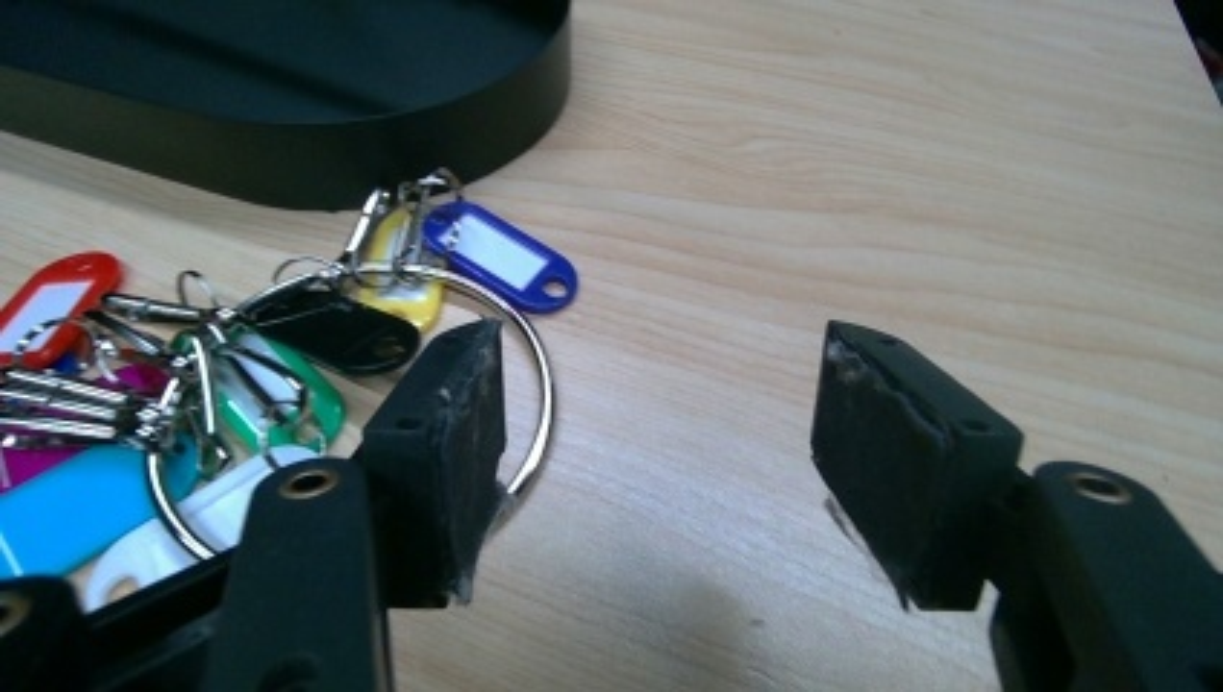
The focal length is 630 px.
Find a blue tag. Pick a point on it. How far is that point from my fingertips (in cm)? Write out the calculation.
Where the fingertips would meet: at (660, 382), depth ≈ 11.2 cm
Blue tag: at (497, 252), depth ≈ 17.4 cm
Forward = object depth - fingertip depth = 17.4 - 11.2 = 6.2 cm
Right of the fingertips ≈ -4.0 cm
Down from the fingertips ≈ -3.2 cm
Total distance = sqrt(forward^2 + right^2 + down^2) = sqrt(6.2^2 + (-4.0)^2 + (-3.2)^2) = 8.0 cm
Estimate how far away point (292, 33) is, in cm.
24.4
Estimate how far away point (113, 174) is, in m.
0.191
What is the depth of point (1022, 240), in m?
0.198
